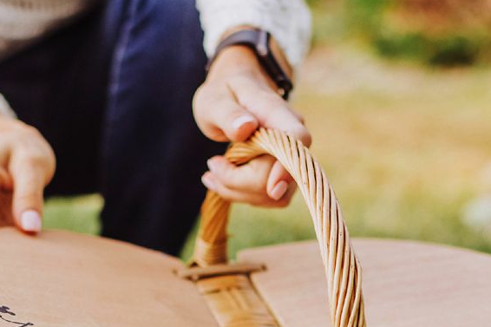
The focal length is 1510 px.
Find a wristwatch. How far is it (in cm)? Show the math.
Location: (261, 54)
Opposite edges: (229, 34), (291, 81)
Size in the image = √((291 - 229)² + (81 - 34)²) = 78 px
Actual size ≈ 6.2 cm
Distance from the camera = focal length · actual size / size in the image = 1510 · 6.2 / 78 = 120.0 cm
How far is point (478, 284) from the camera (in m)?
1.163
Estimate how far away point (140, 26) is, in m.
1.394
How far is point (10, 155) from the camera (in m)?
1.125
